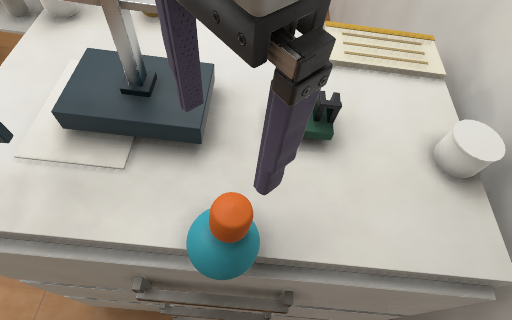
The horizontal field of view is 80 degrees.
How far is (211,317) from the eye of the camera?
0.784m

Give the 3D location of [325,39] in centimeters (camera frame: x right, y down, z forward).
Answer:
(2.5, -4.3, 10.9)

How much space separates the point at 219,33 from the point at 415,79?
71.7 cm

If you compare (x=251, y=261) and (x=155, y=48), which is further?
(x=155, y=48)

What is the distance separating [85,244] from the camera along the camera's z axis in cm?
46.7

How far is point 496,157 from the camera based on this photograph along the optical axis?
1.687 ft

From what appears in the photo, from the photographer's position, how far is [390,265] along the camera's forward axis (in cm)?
47.0

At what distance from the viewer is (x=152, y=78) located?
20.83 inches

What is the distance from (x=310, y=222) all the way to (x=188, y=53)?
0.367 meters

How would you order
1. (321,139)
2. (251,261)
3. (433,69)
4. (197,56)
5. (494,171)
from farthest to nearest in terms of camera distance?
(433,69) > (494,171) > (321,139) > (251,261) > (197,56)

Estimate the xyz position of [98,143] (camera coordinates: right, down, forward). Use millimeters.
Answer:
(-273, -29, 528)

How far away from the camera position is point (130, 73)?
0.493 meters

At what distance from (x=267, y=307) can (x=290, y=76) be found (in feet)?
1.783

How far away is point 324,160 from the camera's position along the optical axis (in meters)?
0.561

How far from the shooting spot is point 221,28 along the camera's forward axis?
11.4 cm

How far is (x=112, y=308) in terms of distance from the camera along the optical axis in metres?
1.131

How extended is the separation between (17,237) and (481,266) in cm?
72.1

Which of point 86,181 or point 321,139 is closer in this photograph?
point 86,181

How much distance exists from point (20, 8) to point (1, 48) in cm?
110.2

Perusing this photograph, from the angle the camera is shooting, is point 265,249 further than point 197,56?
Yes

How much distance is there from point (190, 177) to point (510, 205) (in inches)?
24.10

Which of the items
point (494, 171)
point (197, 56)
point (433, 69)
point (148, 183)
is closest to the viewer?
point (197, 56)

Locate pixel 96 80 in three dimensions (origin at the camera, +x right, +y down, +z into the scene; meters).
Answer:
(-0.278, -0.139, 0.531)
